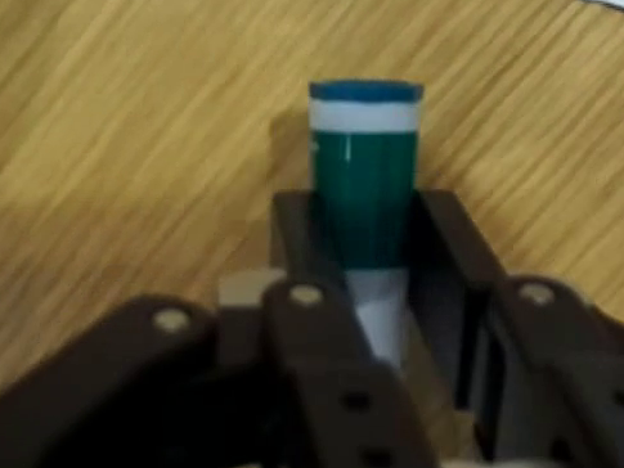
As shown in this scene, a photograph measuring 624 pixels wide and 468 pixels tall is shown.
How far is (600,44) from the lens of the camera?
20.8cm

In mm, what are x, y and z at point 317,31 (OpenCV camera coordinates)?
(1, -42, 193)

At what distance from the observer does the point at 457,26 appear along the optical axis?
19.9 centimetres

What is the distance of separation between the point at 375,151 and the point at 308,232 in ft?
0.082

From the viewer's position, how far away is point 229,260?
205mm

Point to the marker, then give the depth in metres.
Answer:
(366,166), 0.167 metres

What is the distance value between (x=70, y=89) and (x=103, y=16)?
0.65 inches

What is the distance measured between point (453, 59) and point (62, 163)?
0.085 meters

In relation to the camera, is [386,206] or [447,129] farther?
[447,129]

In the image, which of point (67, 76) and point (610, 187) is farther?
point (610, 187)

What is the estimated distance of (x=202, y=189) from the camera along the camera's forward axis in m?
0.199

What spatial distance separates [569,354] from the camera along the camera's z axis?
4.62 inches

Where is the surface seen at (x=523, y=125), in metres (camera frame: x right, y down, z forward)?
(0.045, -0.024, 0.210)

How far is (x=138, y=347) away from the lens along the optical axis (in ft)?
0.372

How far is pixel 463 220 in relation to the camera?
15.8 centimetres

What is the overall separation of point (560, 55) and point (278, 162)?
2.52 inches

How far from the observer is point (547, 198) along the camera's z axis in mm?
217

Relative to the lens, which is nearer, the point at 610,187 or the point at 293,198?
the point at 293,198
